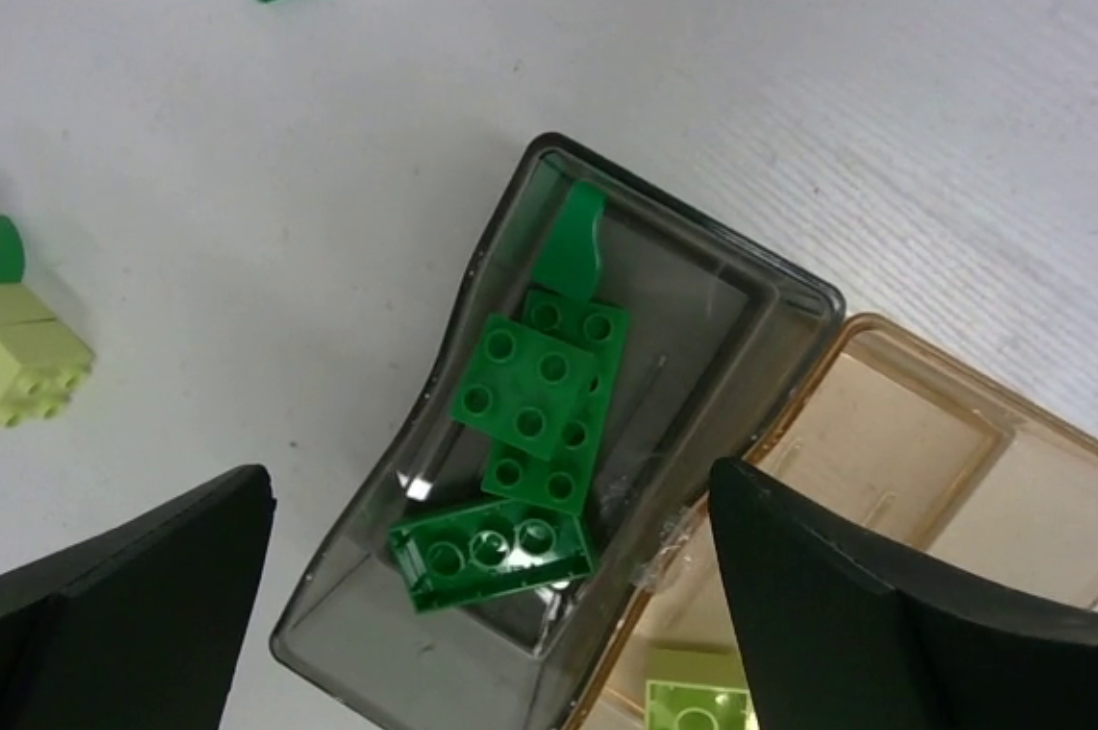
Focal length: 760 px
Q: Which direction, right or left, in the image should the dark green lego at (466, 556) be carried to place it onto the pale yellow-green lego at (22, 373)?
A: Left
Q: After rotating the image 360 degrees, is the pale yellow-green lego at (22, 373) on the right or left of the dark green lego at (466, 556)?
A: Left
